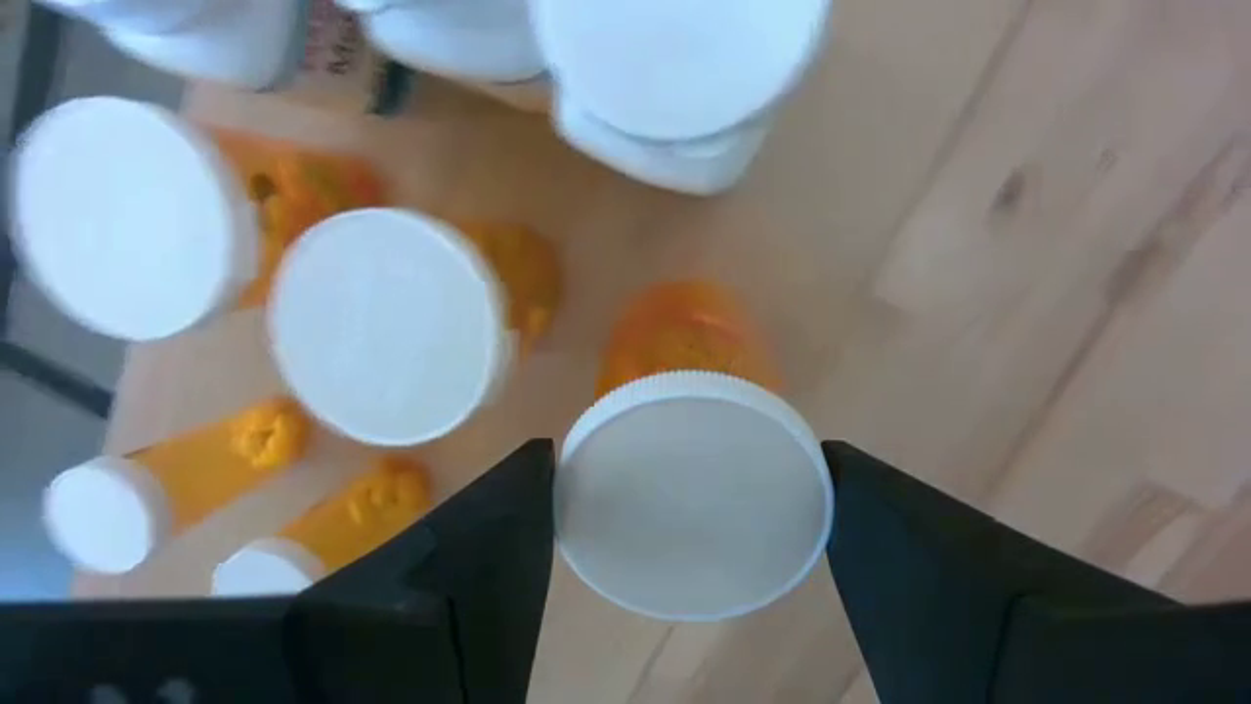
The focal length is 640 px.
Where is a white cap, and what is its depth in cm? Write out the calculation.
Pixel: (388, 333)
Opposite edges: (301, 238), (474, 410)
Size in the image = √((474 − 301)² + (410 − 238)²) = 244 px
Actual size ≈ 4.5 cm
Depth = focal length × actual size ÷ size in the image = 640 × 4.5 ÷ 244 = 11.8 cm
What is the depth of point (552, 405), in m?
0.187
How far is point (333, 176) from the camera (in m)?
0.169
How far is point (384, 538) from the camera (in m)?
0.178
